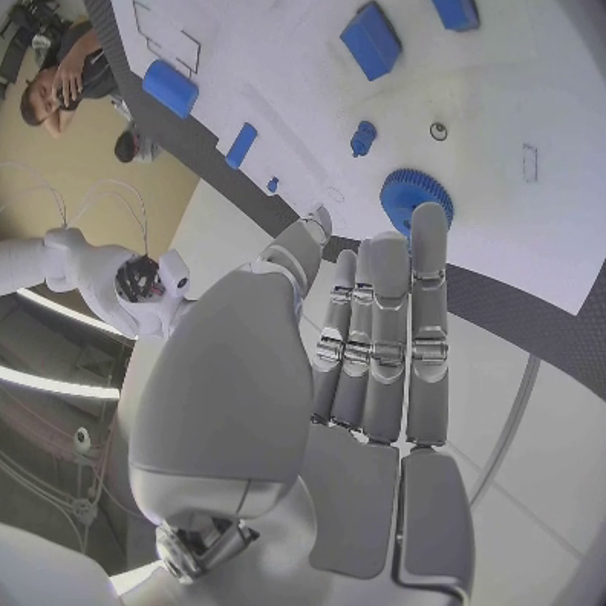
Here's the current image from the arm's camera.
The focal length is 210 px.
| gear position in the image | (412, 195) |
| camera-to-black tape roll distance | Not in view. |
